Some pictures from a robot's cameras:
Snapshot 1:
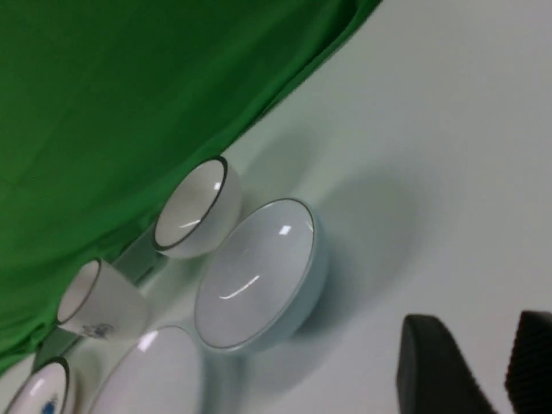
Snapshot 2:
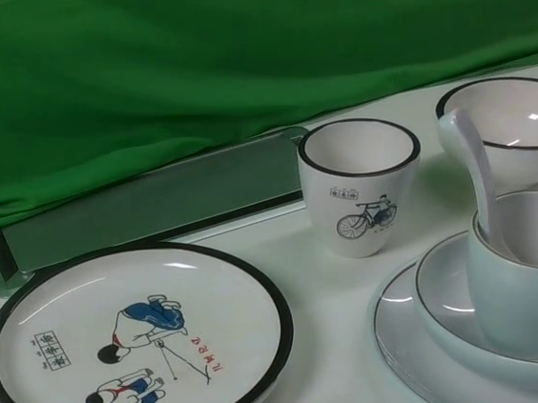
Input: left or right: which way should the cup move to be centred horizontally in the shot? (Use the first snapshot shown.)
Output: Right
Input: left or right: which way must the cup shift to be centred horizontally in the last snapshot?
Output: Left
